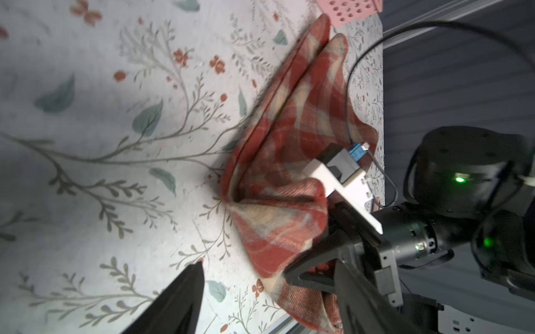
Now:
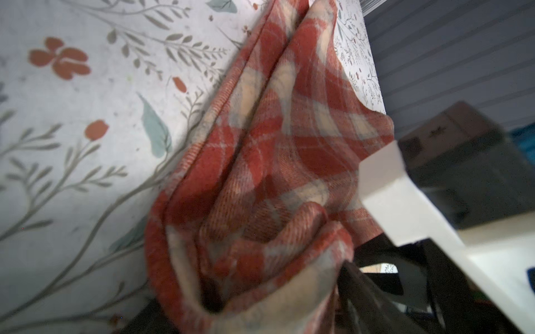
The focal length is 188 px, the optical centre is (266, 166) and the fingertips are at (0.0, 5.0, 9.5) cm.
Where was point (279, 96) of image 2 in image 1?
[296, 105]
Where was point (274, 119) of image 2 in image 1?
[291, 118]
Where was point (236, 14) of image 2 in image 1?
[286, 46]
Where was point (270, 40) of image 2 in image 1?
[296, 67]
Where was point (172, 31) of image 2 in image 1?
[255, 55]
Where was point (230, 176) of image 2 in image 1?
[264, 144]
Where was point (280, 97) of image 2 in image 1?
[297, 105]
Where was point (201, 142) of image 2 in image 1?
[255, 125]
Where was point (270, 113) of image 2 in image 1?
[289, 114]
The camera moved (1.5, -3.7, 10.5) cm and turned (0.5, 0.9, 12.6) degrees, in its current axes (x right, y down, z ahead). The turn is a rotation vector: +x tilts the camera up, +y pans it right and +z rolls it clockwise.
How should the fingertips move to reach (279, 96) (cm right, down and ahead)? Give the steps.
Same point in image 1: (296, 105)
Lens distortion: small
Without the rotation = (296, 105) rotated by (-0.5, -0.9, -12.6) degrees = (279, 102)
Shift in y = 102 - 96 = 6 px, too small to triangulate
Depth ≈ 15.3 cm
Right of the camera ≈ 1.0 cm
Down from the camera ≈ -5.4 cm
From the fingertips = (right, down, depth) - fingertips = (1.0, -5.4, 15.3) - (0.0, 5.0, 9.5) = (1.0, -10.4, 5.8) cm
Is that point where the fingertips would close? no
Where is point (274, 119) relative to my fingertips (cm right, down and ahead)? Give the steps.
Same point in image 1: (291, 118)
Lens distortion: small
Without the rotation = (291, 118) rotated by (-0.5, -0.9, -12.6) degrees = (277, 116)
Shift in x = 277 - 274 = 3 px, too small to triangulate
Depth ≈ 14.5 cm
Right of the camera ≈ 0.6 cm
Down from the camera ≈ -3.4 cm
From the fingertips = (right, down, depth) - fingertips = (0.6, -3.4, 14.5) - (0.0, 5.0, 9.5) = (0.6, -8.4, 5.0) cm
Is that point where the fingertips would close? no
